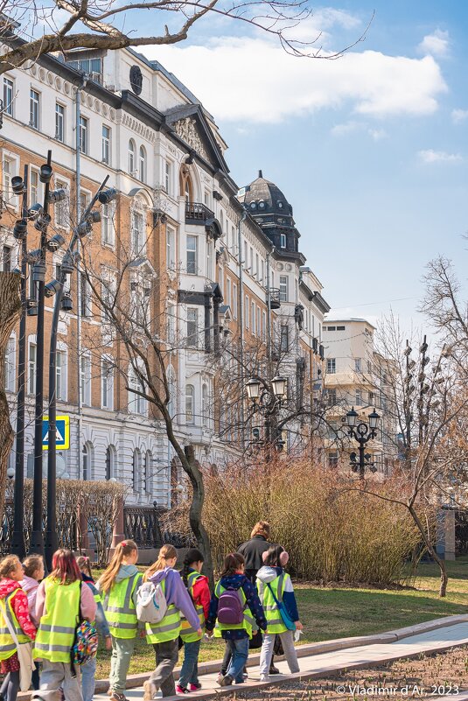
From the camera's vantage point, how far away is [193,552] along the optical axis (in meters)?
11.5

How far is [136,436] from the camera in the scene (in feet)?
161

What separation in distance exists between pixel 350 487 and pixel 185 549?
17.0ft

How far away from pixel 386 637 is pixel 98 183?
110 ft

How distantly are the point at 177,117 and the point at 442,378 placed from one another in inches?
860

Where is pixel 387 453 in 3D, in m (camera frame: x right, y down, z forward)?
(6.89, 4.65, 50.69)

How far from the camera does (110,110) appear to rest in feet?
158

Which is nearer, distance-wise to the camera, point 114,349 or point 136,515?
point 136,515

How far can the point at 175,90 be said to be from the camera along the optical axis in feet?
181

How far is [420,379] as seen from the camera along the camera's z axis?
43.4 m

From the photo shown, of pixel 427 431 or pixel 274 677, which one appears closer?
pixel 274 677

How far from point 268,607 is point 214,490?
484 inches

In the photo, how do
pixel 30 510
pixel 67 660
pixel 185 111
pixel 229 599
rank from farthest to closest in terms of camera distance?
pixel 185 111 > pixel 30 510 > pixel 229 599 > pixel 67 660

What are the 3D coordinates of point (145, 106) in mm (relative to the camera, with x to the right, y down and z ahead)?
(-3925, -10842, 50000)

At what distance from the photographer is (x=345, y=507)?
24297 millimetres

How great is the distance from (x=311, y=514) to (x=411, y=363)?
21.4 meters

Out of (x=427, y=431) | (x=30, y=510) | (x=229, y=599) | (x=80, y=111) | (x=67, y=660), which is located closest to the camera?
(x=67, y=660)

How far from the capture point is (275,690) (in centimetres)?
1139

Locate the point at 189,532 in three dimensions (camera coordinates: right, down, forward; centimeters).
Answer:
(-101, 410, 2538)

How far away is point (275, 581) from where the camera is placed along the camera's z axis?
12.4 m

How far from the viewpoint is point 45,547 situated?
17.9m

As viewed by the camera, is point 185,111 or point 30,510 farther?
point 185,111

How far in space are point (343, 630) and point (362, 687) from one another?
229 inches
